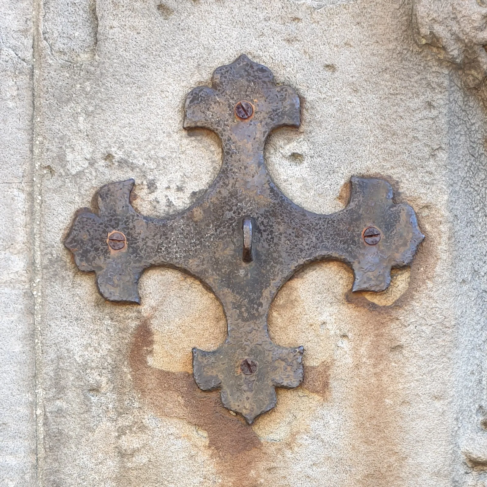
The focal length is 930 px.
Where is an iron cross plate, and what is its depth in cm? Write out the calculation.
Location: (243, 236)
Edges: (194, 374), (299, 99)
Size in the image = √((299 - 194)² + (374 - 99)²) = 294 px
Actual size ≈ 20.0 cm
Depth = focal length · actual size / size in the image = 930 · 20.0 / 294 = 63.3 cm
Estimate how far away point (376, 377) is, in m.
0.63
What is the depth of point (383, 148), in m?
0.64
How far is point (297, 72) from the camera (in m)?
0.65
